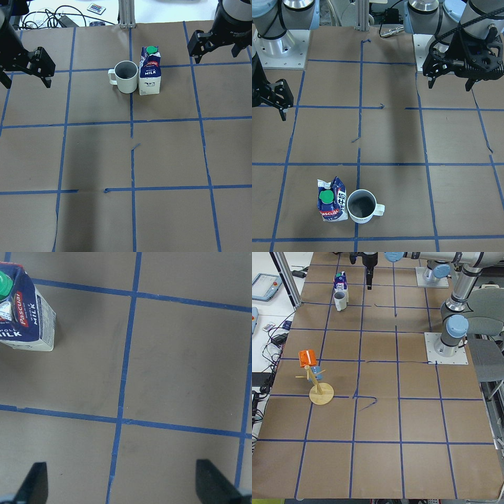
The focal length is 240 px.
By how much should the gripper move forward to bring its tips level with the milk at pixel column 12, row 310 (centimeters)? approx. 11.2 centimetres
In the tool frame, what's the up-or-down component of the offset to the milk at pixel column 12, row 310 from the tool axis (centimeters)? up by 12.1 centimetres
Exercise: find the lateral displacement from the fingertips to the milk at pixel column 12, row 310. (Unit: centimeters) left by 10.9 centimetres
